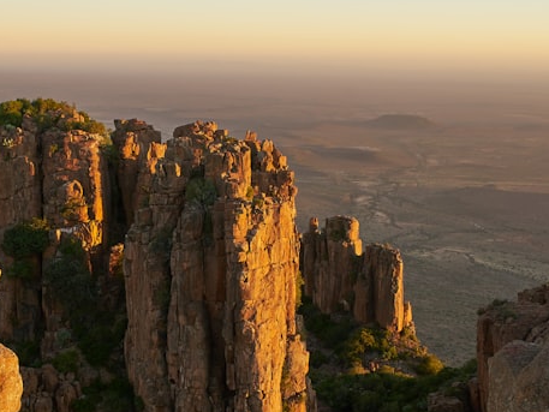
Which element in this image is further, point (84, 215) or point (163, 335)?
point (84, 215)

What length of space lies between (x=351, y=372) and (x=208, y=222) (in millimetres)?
23486

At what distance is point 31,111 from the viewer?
44430mm

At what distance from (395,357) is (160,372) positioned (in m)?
26.5

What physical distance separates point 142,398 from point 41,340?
348 inches

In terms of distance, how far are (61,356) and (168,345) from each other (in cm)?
642

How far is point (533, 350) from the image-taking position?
27.2 ft

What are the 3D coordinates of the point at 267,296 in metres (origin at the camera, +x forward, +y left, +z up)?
(29.17, 0.35, -3.77)

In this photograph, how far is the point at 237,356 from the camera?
93.2 ft

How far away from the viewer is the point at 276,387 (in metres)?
29.5

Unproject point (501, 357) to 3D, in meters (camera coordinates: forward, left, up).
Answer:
(8.27, -2.53, -1.73)

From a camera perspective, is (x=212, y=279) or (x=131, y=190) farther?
(x=131, y=190)

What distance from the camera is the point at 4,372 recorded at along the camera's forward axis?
44.2ft

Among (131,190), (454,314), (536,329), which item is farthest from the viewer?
(454,314)

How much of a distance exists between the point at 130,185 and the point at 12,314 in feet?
32.6

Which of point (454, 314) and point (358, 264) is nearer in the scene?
point (358, 264)

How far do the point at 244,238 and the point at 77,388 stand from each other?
10.7 m

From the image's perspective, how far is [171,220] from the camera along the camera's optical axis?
3123 cm

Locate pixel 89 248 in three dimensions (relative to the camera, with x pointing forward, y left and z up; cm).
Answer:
(3697, 1007, -228)

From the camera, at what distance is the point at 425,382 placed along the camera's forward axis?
4405 centimetres

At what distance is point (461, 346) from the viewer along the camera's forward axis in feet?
222

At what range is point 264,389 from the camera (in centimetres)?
2859

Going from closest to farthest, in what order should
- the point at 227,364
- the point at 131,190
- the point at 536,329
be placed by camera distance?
1. the point at 227,364
2. the point at 536,329
3. the point at 131,190
